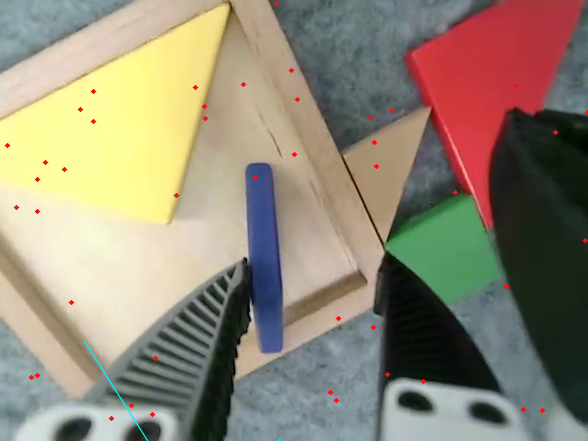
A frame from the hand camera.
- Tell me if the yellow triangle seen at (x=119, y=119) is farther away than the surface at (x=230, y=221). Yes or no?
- no
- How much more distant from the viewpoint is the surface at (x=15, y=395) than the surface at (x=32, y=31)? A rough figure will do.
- It's 3 cm farther away.
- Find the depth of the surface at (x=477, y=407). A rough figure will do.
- Estimated at 7 cm.
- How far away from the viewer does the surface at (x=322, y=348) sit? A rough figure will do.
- Estimated at 16 cm.
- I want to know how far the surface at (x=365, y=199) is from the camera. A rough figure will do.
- It's roughly 15 cm from the lens.
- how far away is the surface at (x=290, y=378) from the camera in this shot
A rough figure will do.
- I'd estimate 17 cm.
